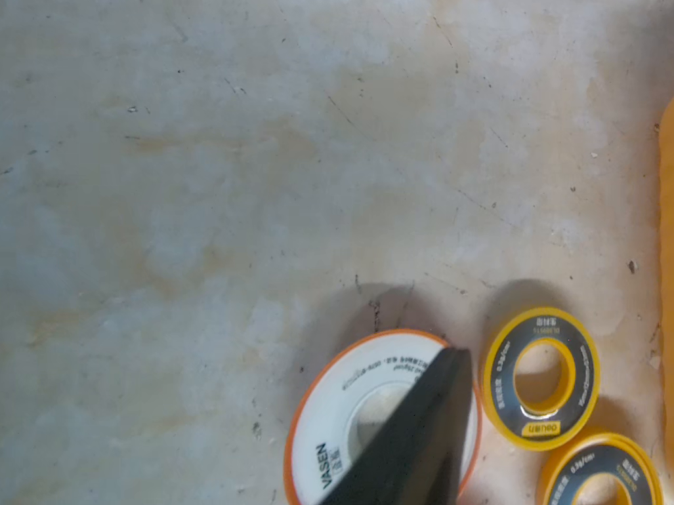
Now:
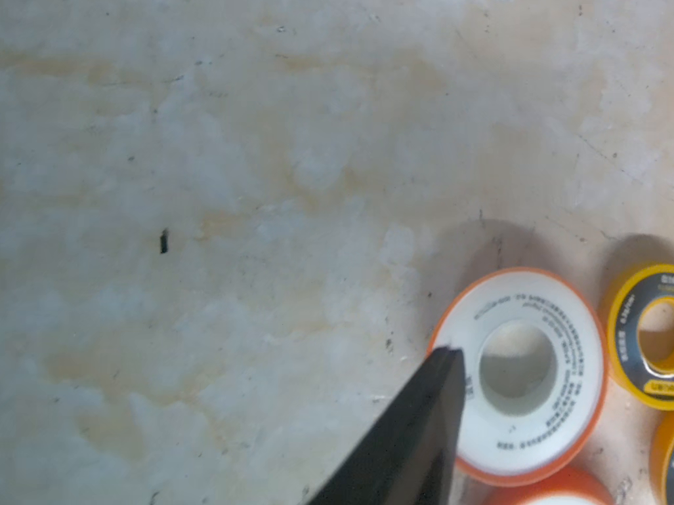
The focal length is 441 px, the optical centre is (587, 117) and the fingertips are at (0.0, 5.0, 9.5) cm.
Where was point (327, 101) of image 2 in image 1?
[185, 181]
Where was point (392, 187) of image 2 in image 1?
[259, 263]
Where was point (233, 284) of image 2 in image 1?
[73, 389]
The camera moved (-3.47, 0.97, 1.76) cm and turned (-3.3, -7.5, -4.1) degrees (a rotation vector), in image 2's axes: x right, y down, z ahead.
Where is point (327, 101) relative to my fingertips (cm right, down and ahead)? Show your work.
Same point in image 1: (185, 181)
Lens distortion: small
With the camera's turn undone = (185, 181) rotated by (3.3, 7.5, 4.1) degrees = (279, 126)
Shift in x = 279 - 327 = -48 px
Pixels from centre = 279 - 587 = -308 px
Depth = (focal length * move right - pixels from centre * move ahead) / shift = (441 * (-3.47) - (-308) * 1.76) / (-48) = (-1530.27 - (-542.08)) / (-48) = -988.19 / (-48) = 20.6 cm
Right of the camera = (x - centre x) * depth / focal length = (327 - 587) * 20.6 / 441 = -12.1 cm
Down from the camera = (y - centre y) * depth / focal length = (101 - 117) * 20.6 / 441 = -0.7 cm
From the fingertips = (right, down, depth) - fingertips = (-12.1, -0.7, 20.6) - (0.0, 5.0, 9.5) = (-12.1, -5.7, 11.1) cm
Between the fingers? no
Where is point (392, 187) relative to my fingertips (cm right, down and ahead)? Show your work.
Same point in image 1: (259, 263)
Lens distortion: small
With the camera's turn undone = (259, 263) rotated by (3.3, 7.5, 4.1) degrees = (338, 205)
Shift in x = 338 - 392 = -54 px
Pixels from centre = 338 - 587 = -249 px
Depth = (focal length * move right - pixels from centre * move ahead) / shift = (441 * (-3.47) - (-249) * 1.76) / (-54) = (-1530.27 - (-438.24)) / (-54) = -1092.03 / (-54) = 20.2 cm
Right of the camera ~ -8.9 cm
Down from the camera ~ 3.0 cm
From the fingertips = (right, down, depth) - fingertips = (-8.9, 3.0, 20.2) - (0.0, 5.0, 9.5) = (-8.9, -2.0, 10.7) cm
Between the fingers? no
